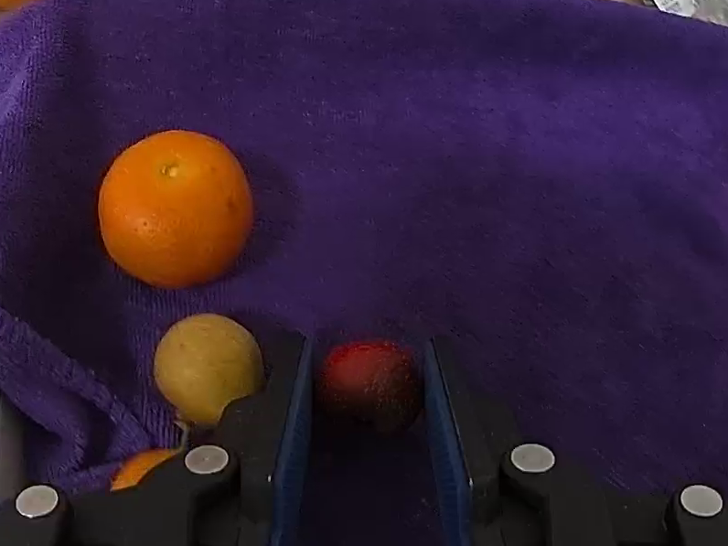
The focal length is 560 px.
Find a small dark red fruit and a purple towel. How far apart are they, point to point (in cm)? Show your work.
Small dark red fruit: at (368, 381), depth ≈ 11.0 cm
Purple towel: at (525, 175), depth ≈ 17.9 cm
Difference in the image plane ≈ 6.9 cm
Depth difference = 17.9 - 11.0 = 6.9 cm
Distance = √(difference in the image plane² + depth difference²) = √(6.9² + 6.9²) = 9.8 cm
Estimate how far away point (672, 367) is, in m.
0.15
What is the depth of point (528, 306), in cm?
15.2
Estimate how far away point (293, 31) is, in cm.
17.4
